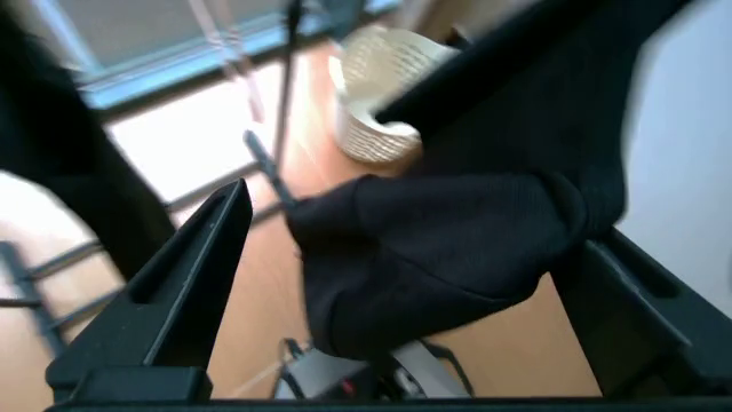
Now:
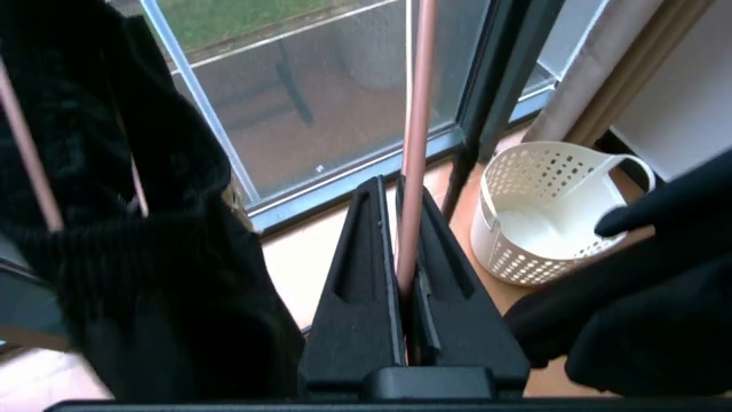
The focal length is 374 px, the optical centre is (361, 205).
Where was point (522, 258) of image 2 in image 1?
[371, 137]
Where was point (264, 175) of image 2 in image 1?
[108, 44]
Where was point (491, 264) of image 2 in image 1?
[347, 146]
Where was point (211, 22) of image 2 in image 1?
out of view
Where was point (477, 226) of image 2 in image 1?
[336, 109]
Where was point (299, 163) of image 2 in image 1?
[147, 33]
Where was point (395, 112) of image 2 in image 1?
out of view
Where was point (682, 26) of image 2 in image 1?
out of view
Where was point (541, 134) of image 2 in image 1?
[398, 25]
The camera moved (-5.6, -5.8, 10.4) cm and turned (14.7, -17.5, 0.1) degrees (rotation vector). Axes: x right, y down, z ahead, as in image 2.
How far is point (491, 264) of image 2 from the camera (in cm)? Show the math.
Match in image 1: (347, 146)
Lens distortion: small
Corrected for the turn = (347, 146) rotated by (-14.7, 17.5, -0.1) degrees = (464, 243)
Parallax in x = 464 - 491 = -27 px
Pixels from centre = 464 - 361 = 103 px
Depth = (focal length × move right - pixels from centre × move ahead) / parallax = (374 × (-5.6) - 103 × 10.4) / (-27) = (-2094.4 - 1071.2) / (-27) = -3165.6 / (-27) = 117.2 cm
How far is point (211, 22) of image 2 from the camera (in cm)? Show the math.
Match in image 1: out of view, so can't triangulate
Estimated depth ≈ 75.9 cm
